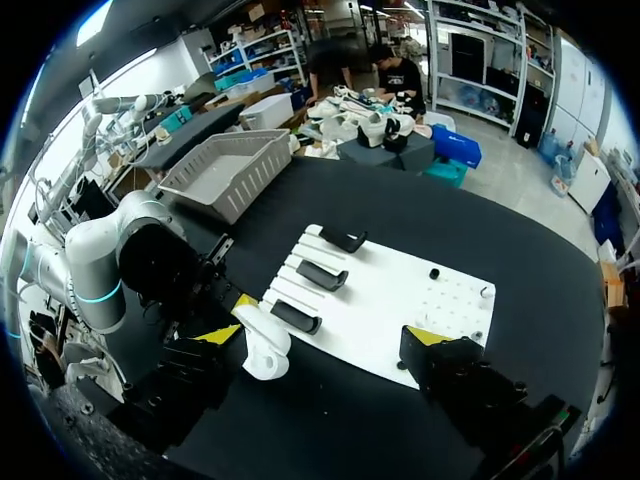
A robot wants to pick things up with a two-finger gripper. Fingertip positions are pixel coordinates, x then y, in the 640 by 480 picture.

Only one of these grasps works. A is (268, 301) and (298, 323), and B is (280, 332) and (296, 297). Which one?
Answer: B

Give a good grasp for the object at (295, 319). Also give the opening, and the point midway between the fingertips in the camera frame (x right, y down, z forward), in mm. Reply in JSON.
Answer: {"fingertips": [[292, 335], [308, 306]], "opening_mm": 43, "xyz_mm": [-29, 85, 246]}

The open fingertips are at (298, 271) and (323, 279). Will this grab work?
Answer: No

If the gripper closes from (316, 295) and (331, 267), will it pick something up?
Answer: Yes

